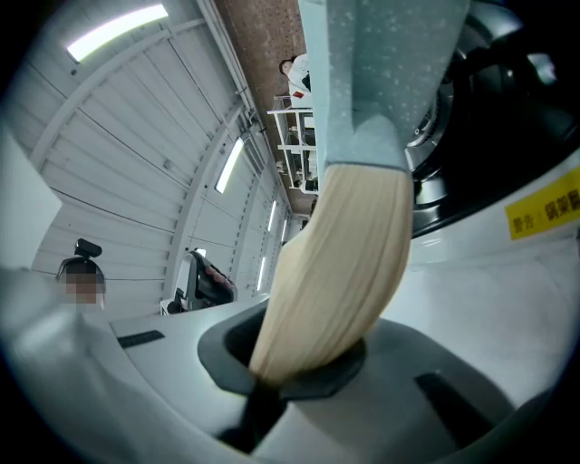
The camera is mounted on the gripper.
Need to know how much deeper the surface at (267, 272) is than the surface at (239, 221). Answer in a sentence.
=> The surface at (267, 272) is 1.3m farther back.
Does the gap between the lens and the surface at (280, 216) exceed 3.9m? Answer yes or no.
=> yes
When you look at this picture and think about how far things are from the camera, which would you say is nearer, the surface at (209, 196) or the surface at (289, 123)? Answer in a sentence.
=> The surface at (209, 196) is closer.
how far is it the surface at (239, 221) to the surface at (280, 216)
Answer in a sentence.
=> That's roughly 1.7m.
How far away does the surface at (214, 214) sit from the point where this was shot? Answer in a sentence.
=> The camera is 2.7m from the surface at (214, 214).
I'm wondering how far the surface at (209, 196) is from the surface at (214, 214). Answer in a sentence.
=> I'd say 0.4m.
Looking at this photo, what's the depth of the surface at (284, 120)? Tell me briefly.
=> 2.7m or so.
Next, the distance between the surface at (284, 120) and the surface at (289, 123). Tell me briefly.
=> Just about 0.3m.
